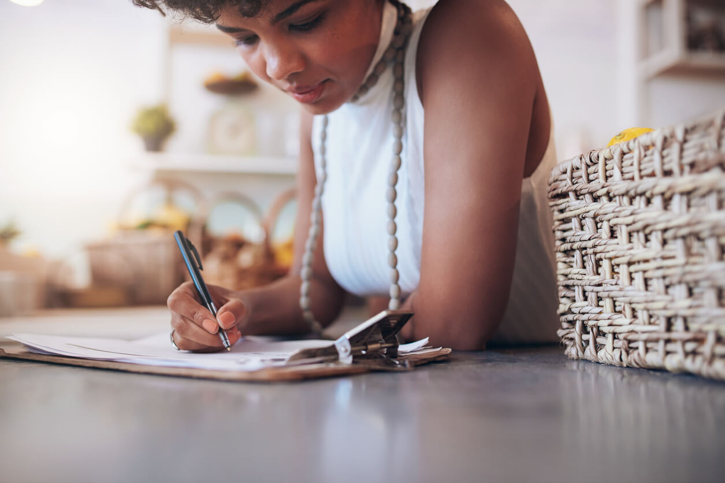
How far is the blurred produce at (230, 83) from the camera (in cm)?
282.6
